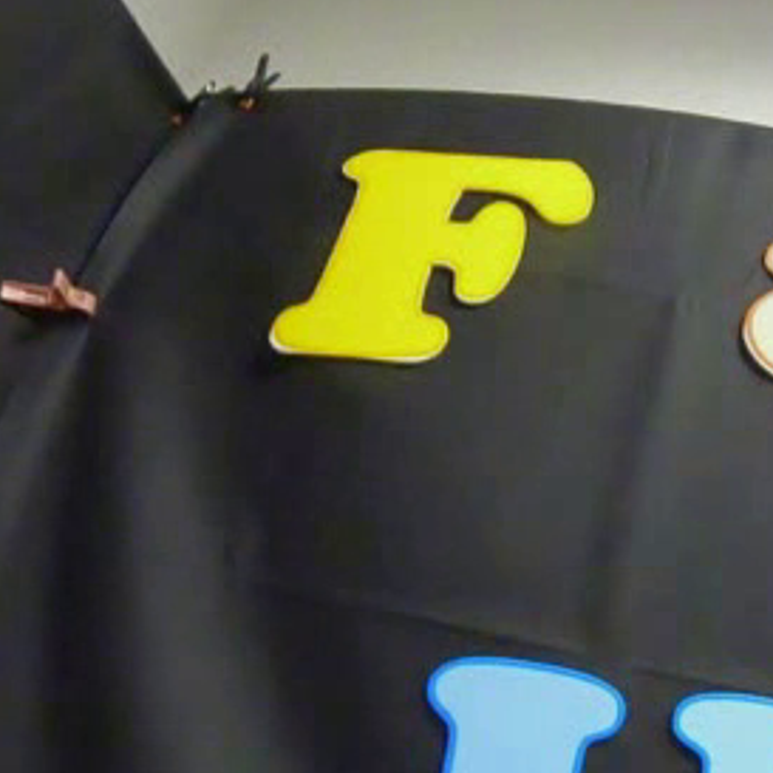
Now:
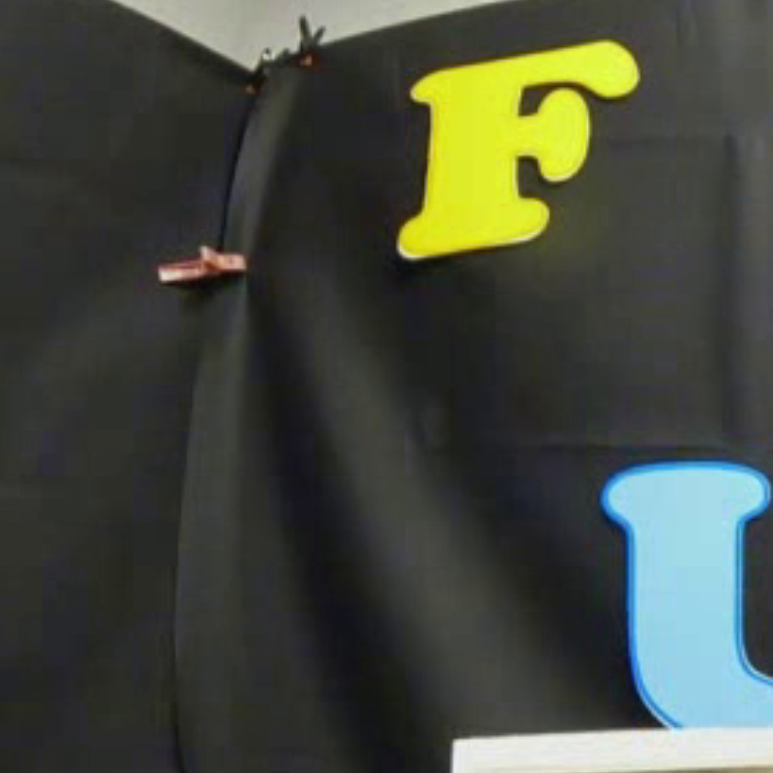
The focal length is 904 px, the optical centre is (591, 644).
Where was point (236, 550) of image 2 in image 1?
out of view
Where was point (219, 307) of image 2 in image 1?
[49, 349]
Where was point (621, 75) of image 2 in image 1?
[573, 202]
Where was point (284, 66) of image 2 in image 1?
[222, 103]
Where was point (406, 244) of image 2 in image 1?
[280, 334]
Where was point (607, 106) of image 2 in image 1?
[547, 232]
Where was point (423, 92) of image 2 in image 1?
[356, 168]
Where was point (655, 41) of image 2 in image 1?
[620, 175]
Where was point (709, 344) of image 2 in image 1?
[591, 530]
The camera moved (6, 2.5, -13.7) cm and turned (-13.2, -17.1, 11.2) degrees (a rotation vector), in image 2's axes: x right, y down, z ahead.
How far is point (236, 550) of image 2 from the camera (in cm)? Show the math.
Same point in image 1: out of view, so can't triangulate
Depth ≈ 95.1 cm
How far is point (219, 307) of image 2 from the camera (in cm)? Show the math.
Same point in image 1: (49, 349)
Lens distortion: too large to triangulate
Depth ≈ 95.1 cm
